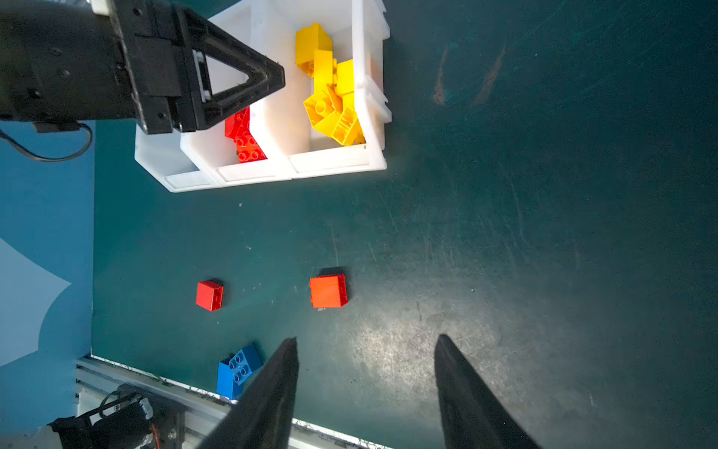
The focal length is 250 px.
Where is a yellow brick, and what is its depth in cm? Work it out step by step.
Location: (312, 39)
Edges: (297, 65), (322, 29)
Apparent size = sqrt((322 - 297)^2 + (65 - 29)^2) = 44 px
True size: about 4.7 cm
Depth = focal length * true size / apparent size = 250 * 4.7 / 44 = 26.7 cm
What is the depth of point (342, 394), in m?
0.286
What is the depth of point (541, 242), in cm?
21.2
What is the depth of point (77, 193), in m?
0.562
